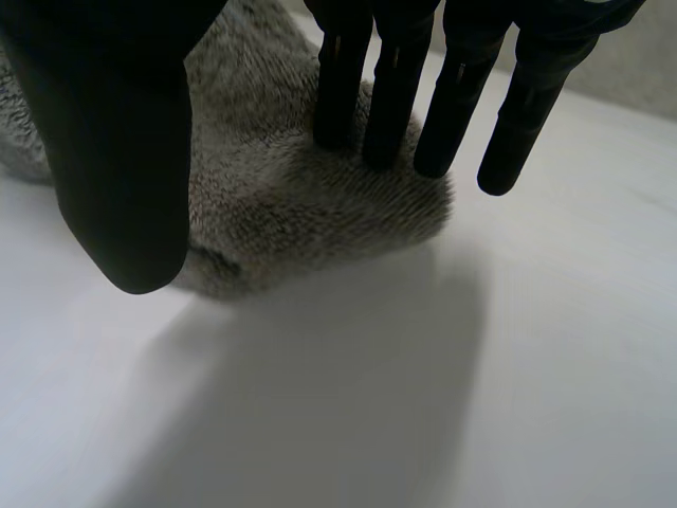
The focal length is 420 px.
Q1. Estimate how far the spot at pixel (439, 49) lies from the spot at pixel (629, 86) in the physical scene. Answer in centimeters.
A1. 28.3 cm

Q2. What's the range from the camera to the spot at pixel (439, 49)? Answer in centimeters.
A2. 66.0 cm

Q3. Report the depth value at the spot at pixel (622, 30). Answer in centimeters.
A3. 57.4 cm

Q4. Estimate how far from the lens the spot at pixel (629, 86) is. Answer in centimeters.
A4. 60.4 cm

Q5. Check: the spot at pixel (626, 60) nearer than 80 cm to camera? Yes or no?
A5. yes

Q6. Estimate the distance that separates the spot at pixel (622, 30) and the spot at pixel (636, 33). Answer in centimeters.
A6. 1.8 cm

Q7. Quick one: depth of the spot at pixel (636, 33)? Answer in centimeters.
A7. 57.1 cm

